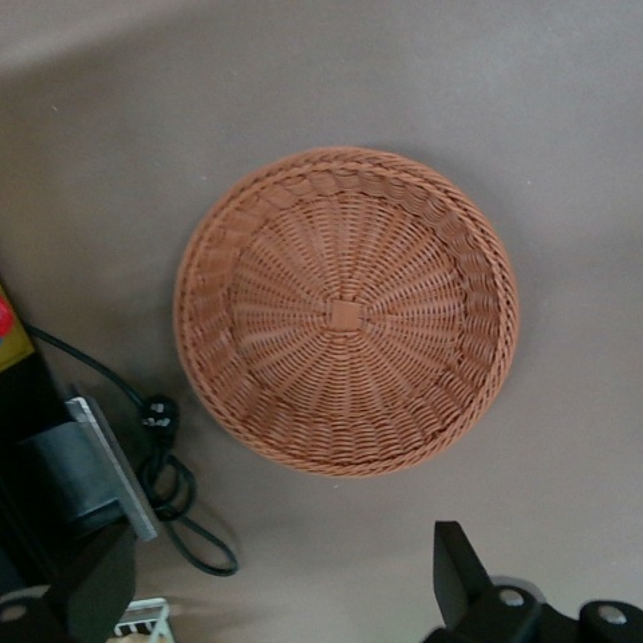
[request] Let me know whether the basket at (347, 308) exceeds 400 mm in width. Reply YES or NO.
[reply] NO
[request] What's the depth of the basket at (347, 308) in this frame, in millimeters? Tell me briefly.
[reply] It's about 482 mm away.
